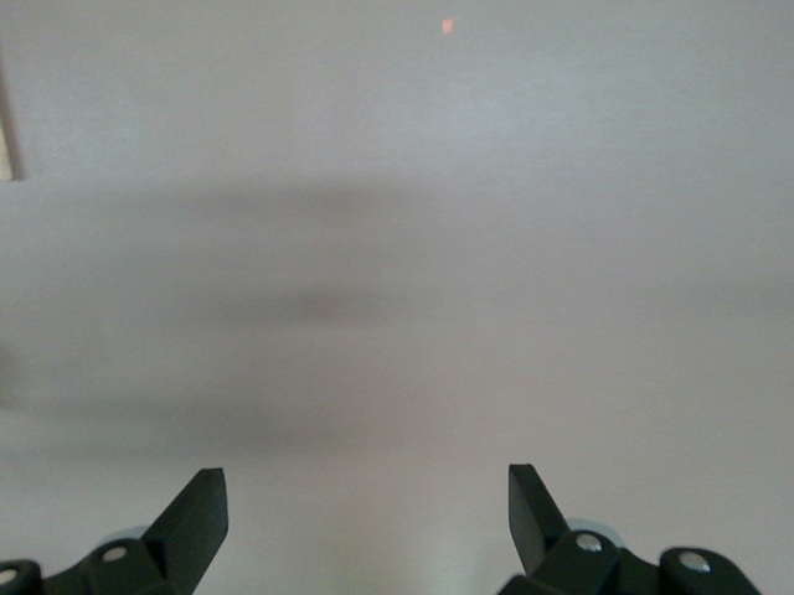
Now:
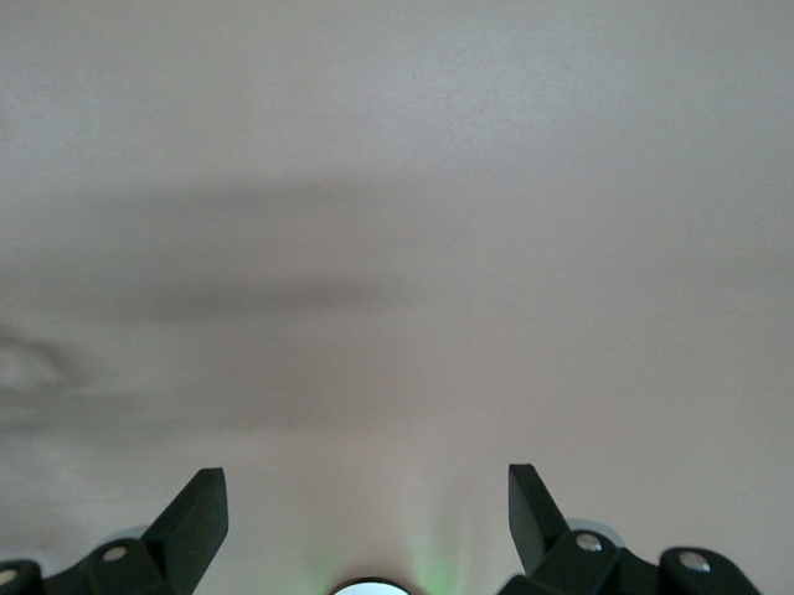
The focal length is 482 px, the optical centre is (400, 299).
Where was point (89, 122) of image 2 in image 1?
[123, 155]
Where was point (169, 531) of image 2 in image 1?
on the gripper
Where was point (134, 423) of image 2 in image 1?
[151, 472]
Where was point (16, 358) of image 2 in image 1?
[31, 398]
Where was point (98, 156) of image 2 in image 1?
[130, 192]
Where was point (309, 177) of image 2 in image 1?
[354, 222]
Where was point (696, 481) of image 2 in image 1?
[764, 566]
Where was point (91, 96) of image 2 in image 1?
[126, 128]
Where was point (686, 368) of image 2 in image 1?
[757, 442]
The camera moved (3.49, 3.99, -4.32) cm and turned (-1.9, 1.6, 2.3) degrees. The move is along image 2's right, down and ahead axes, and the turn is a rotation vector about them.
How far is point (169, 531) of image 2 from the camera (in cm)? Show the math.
Same point in image 1: it moves with the camera, so can't triangulate
Depth ≈ 11.4 cm
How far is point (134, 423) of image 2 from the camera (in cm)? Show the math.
Same point in image 1: (151, 472)
Lens distortion: small
Corrected for the turn = (151, 472) rotated by (1.9, -1.6, -2.3) degrees = (144, 467)
Parallax in y = 467 − 423 = 44 px
Pixels from centre = 467 − 299 = 168 px
Depth = (focal length × move down − pixels from centre × move ahead) / parallax = (482 × 3.99 − 168 × (-4.32)) / 44 = (1923.18 − (-725.76)) / 44 = 2648.94 / 44 = 60.2 cm
